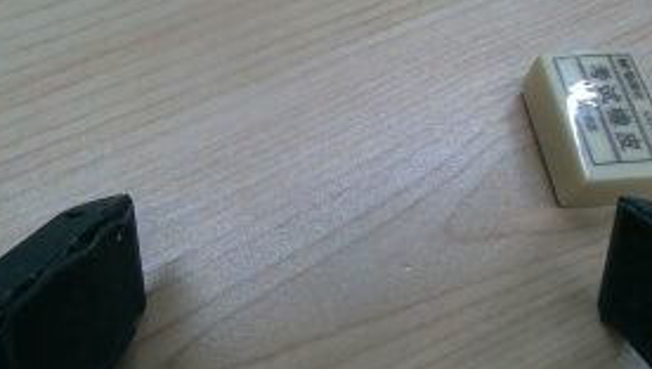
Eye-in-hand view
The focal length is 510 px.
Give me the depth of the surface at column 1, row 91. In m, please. 0.122 m
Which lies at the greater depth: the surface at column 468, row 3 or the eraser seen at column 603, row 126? the surface at column 468, row 3
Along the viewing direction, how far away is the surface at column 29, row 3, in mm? 135 mm
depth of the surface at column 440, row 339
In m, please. 0.097 m
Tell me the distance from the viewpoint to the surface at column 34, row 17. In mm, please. 133 mm
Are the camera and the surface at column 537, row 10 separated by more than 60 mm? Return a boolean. true
